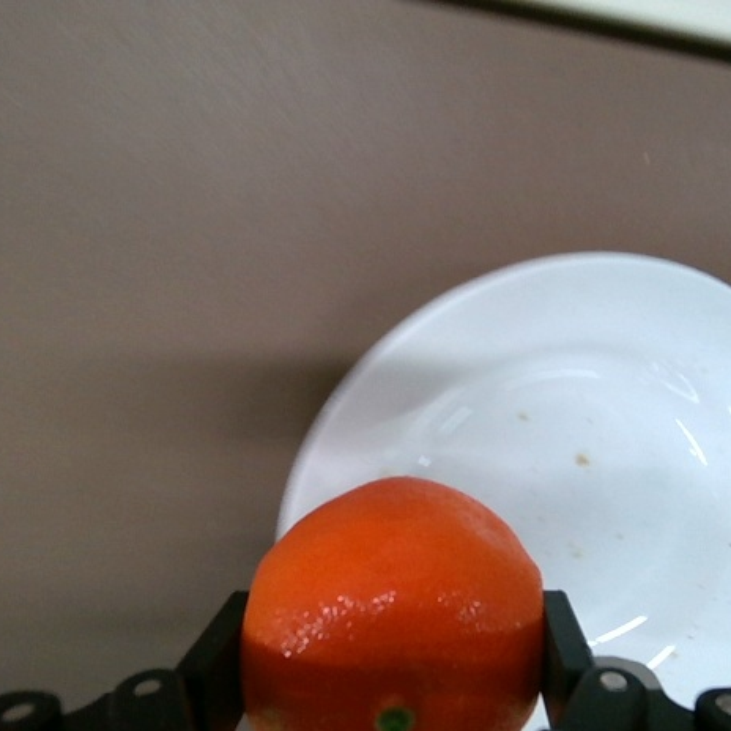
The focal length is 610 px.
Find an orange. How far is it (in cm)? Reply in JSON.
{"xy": [394, 621], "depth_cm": 12.2}
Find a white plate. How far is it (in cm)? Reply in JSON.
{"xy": [615, 400], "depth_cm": 25.1}
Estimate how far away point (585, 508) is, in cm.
26.4
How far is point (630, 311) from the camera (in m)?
0.230
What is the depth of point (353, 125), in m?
0.213
